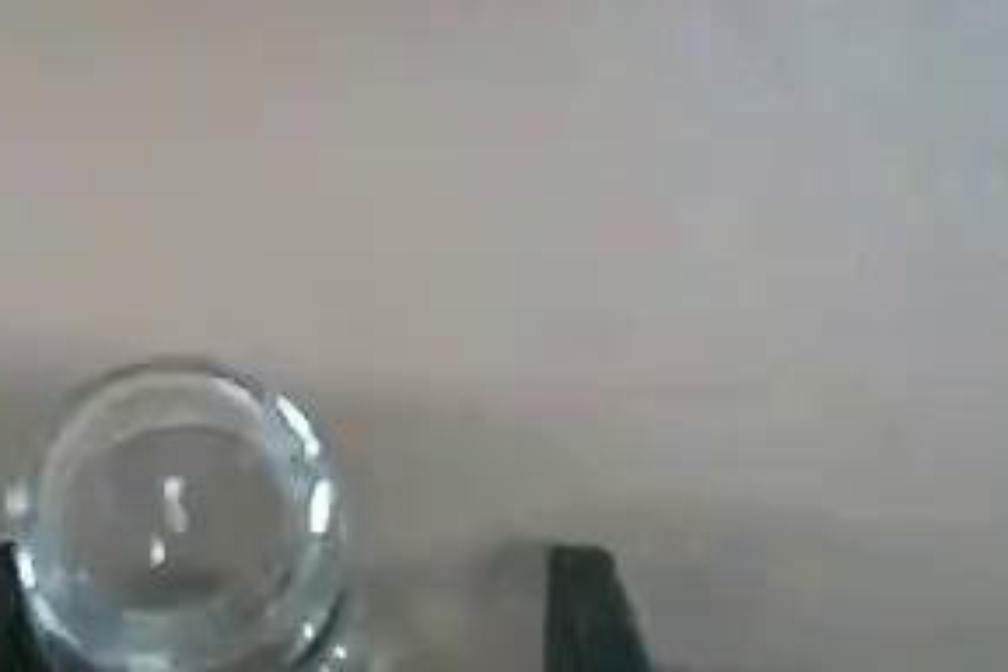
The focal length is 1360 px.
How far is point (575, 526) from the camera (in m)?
0.17
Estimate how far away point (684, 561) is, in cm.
16.6
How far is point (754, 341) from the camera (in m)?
0.18
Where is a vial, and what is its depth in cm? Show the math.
Position in the image: (176, 523)
Endpoints: (39, 635), (345, 578)
Span in pixels = √((345 − 39)² + (635 − 578)²) = 311 px
Physical span ≈ 2.6 cm
Distance from the camera = focal length × physical span ÷ span in pixels = 1360 × 2.6 ÷ 311 = 11.4 cm
